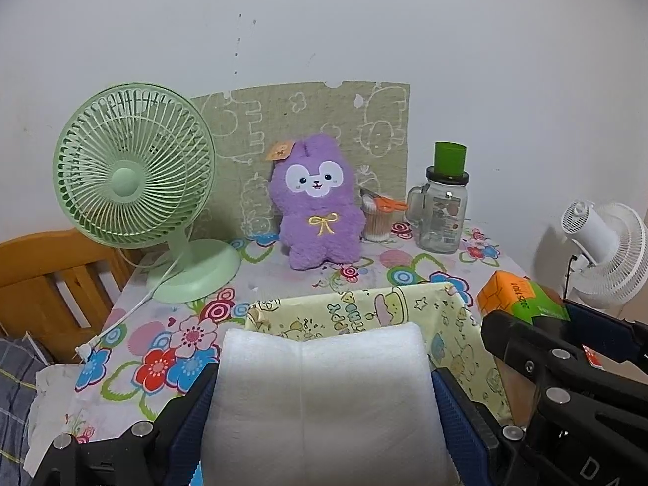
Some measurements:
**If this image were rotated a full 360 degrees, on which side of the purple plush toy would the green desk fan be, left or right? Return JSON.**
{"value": "left"}

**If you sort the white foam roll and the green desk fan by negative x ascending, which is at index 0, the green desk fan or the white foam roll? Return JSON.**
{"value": "the white foam roll"}

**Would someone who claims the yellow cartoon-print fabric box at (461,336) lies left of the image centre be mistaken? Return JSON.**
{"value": "yes"}

